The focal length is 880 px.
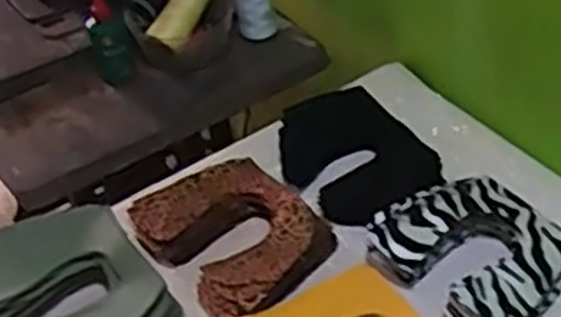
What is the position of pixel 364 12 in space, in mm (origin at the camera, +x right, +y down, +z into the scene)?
(106, -181, 1103)

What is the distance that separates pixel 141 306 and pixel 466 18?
45.3cm

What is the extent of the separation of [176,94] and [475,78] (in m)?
0.34

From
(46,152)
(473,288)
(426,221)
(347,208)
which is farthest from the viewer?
(46,152)

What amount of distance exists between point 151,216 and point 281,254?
0.437ft

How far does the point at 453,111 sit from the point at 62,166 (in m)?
0.43

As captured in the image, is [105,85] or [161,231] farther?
[105,85]

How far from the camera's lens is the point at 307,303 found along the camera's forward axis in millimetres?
754

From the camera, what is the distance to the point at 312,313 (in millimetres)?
744

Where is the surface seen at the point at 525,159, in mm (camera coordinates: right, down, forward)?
(257, 0, 903)

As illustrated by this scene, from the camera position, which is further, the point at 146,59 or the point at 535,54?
the point at 146,59

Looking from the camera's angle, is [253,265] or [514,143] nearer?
[253,265]

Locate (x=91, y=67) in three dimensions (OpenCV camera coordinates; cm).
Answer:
(-21.8, -10.5, 105.8)

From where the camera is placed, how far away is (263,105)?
1.03 metres

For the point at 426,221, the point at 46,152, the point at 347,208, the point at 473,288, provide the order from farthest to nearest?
the point at 46,152 > the point at 347,208 > the point at 426,221 > the point at 473,288

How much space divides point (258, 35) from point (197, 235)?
0.37 metres

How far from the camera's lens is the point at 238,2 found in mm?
1077

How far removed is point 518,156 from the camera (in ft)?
2.98

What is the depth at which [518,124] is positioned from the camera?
35.82 inches

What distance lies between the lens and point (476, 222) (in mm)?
774

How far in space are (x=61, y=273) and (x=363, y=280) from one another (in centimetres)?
26.1

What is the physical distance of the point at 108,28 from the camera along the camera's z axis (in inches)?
40.54

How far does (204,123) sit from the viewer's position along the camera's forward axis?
1021mm
